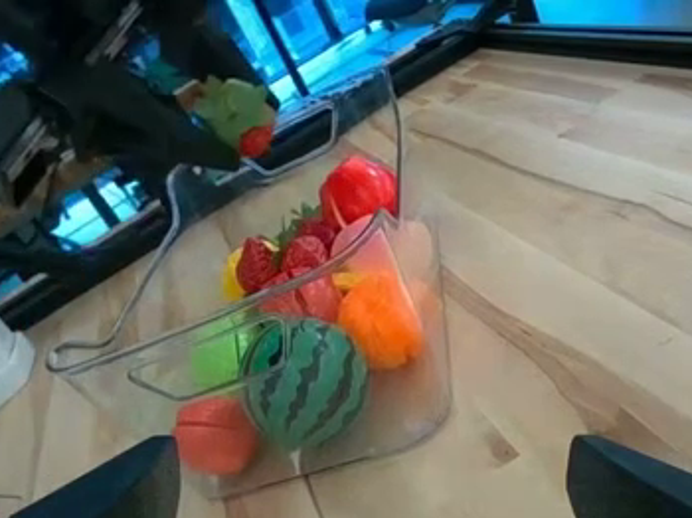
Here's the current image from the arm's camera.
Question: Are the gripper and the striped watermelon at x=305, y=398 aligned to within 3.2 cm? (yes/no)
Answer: No

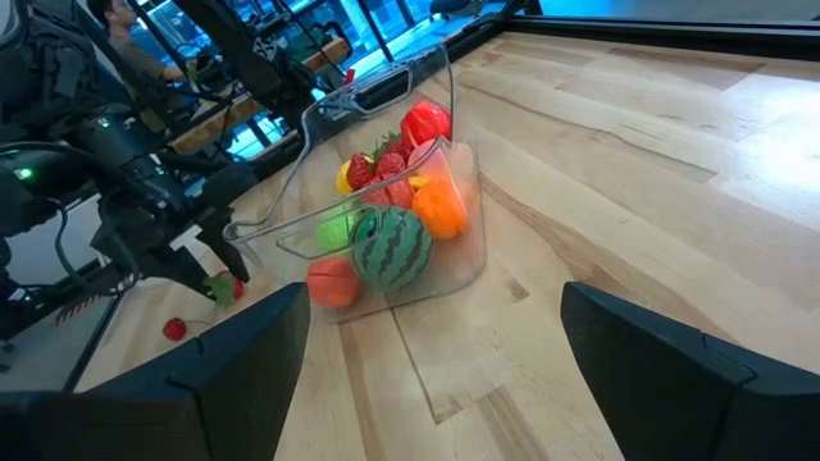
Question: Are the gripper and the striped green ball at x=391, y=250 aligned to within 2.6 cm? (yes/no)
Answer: No

